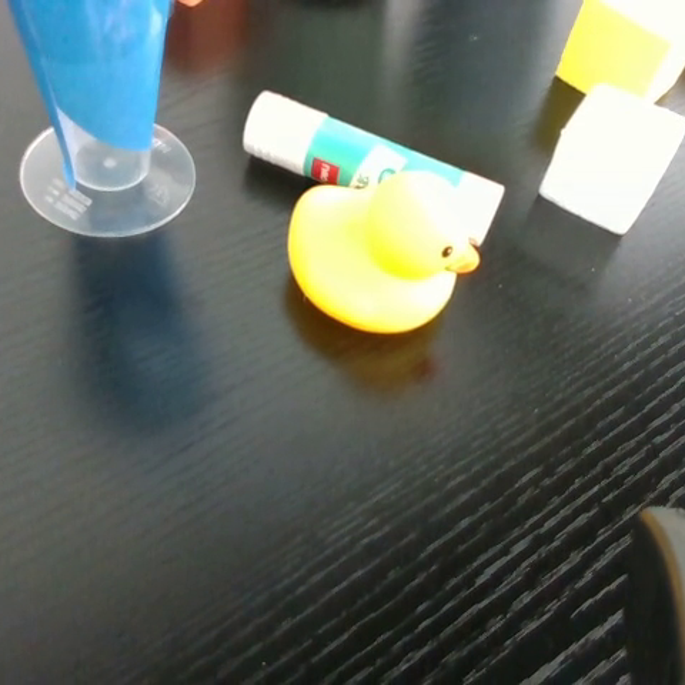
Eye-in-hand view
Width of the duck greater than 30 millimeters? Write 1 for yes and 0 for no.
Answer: 1
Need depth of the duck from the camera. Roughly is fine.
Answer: 241 millimeters.
